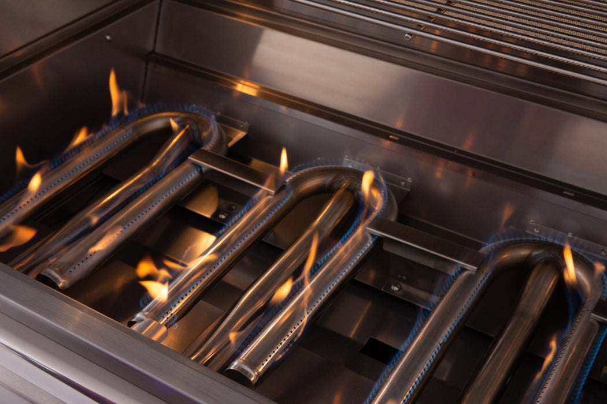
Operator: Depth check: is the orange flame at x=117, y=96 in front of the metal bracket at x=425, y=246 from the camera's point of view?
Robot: No.
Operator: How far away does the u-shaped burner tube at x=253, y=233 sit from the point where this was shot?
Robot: 121 centimeters.
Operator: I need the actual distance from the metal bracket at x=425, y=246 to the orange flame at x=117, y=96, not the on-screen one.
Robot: 51 centimeters.
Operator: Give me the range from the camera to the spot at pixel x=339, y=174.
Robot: 128 centimeters.
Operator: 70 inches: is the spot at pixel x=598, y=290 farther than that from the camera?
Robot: No.
